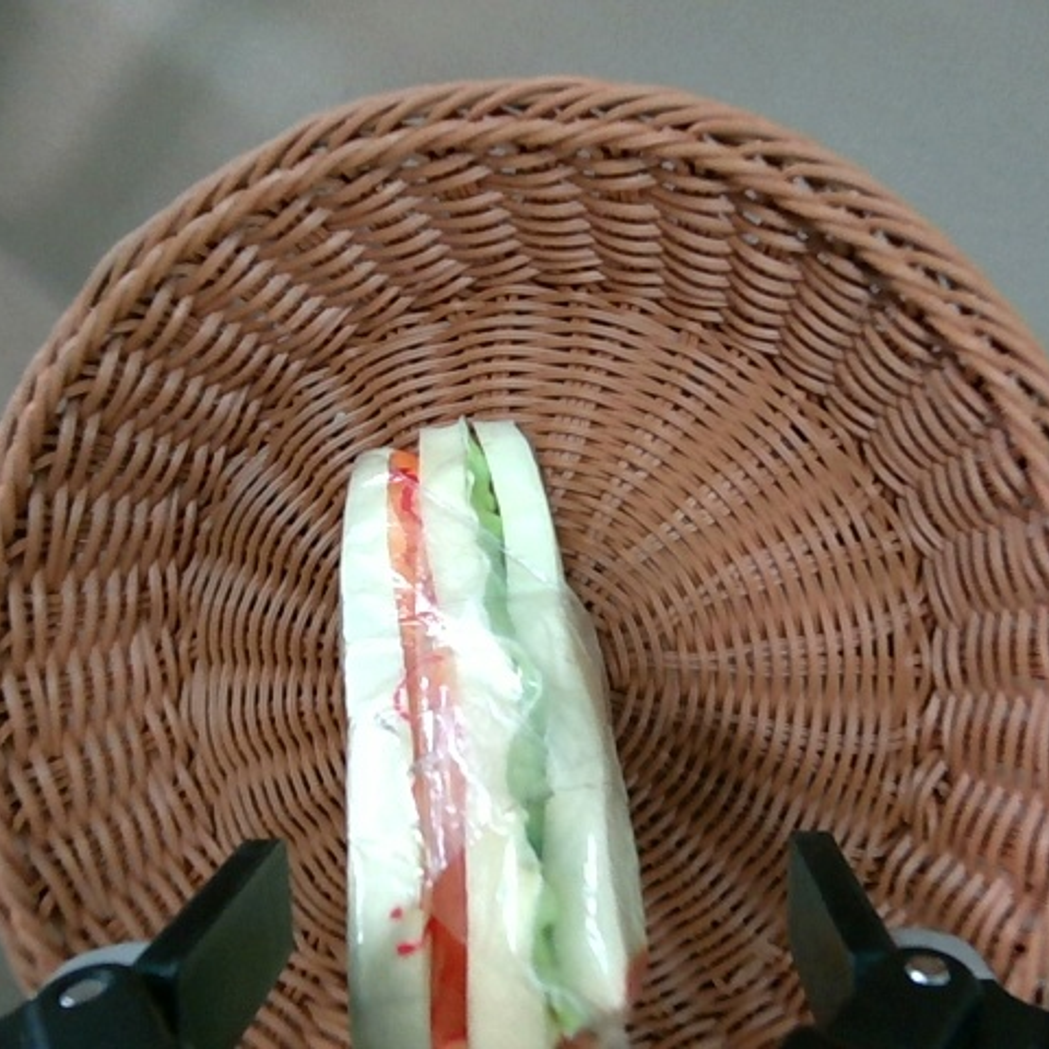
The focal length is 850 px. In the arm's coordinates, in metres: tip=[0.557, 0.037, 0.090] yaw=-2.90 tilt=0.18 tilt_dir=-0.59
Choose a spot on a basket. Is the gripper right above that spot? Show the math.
Basket: pixel (831, 462)
Going straight down, the gripper lands at: (533, 808)
Gap right in the picture ≈ 0.068 m
Gap up in the picture ≈ 0.070 m
Picture right, in the arm's axes = (cos(yaw), sin(yaw)) = (cos(-2.90), sin(-2.90)) = (-0.971, -0.239)
Picture up, in the arm's axes = (-sin(yaw), cos(yaw)) = (0.239, -0.971)
Move = gap right · picture right + gap up · picture up = 0.068 · (-0.971, -0.239) + 0.070 · (0.239, -0.971) = (-0.049, -0.084) m
Goal = tip + move = (0.557, 0.037) + (-0.049, -0.084) = (0.508, -0.047) m
Length of the move = √((-0.049)² + (-0.084)²) = 0.097 m
Lined up (within 0.02 m)? 0.097 ≥ 0.02, so no
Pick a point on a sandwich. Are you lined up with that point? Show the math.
Sandwich: pixel (473, 768)
Going straight down, the gripper lands at: (533, 808)
Gap right in the picture ≈ -0.009 m
Gap up in the picture ≈ 0.012 m
Picture right, in the arm's axes = (cos(yaw), sin(yaw)) = (cos(-2.90), sin(-2.90)) = (-0.971, -0.239)
Picture up, in the arm's axes = (-sin(yaw), cos(yaw)) = (0.239, -0.971)
Move = gap right · picture right + gap up · picture up = -0.009 · (-0.971, -0.239) + 0.012 · (0.239, -0.971) = (0.012, -0.010) m
Goal = tip + move = (0.557, 0.037) + (0.012, -0.010) = (0.569, 0.027) m
Length of the move = √(0.012² + (-0.010)²) = 0.016 m
Lined up (within 0.02 m)? 0.016 < 0.02, so yes
